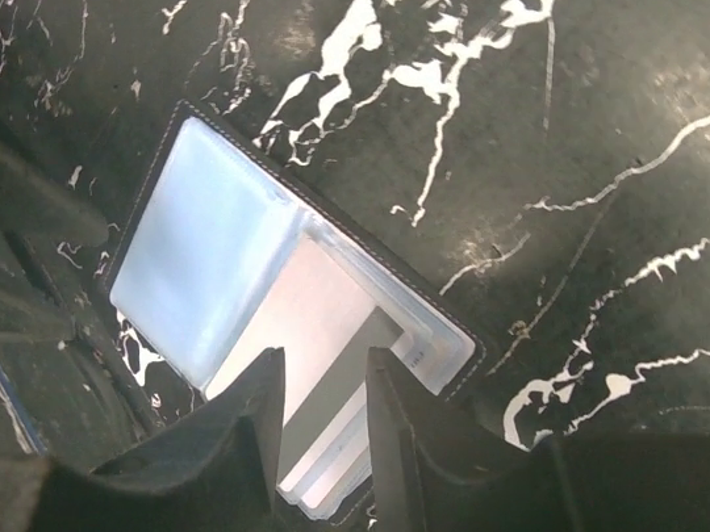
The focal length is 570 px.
<question>Say the depth of the spot at pixel [37, 221].
[A] 8 in [B] 5 in</question>
<answer>A</answer>
<question>Looking from the camera, how much further away is the spot at pixel [96, 65] than the spot at pixel [662, 406]?
[A] 5 in [B] 4 in</question>
<answer>B</answer>
<question>Camera-to-spot at pixel [525, 354] range?
[A] 7 in [B] 14 in</question>
<answer>A</answer>
<question>What depth does the camera see the spot at pixel [109, 457] at?
[A] 5 in [B] 24 in [C] 49 in [D] 11 in</question>
<answer>D</answer>
<question>the depth at the spot at pixel [170, 329]?
[A] 6 in [B] 25 in [C] 15 in [D] 9 in</question>
<answer>D</answer>
<question>What's the depth to the spot at pixel [232, 310]?
[A] 9 in [B] 16 in</question>
<answer>A</answer>
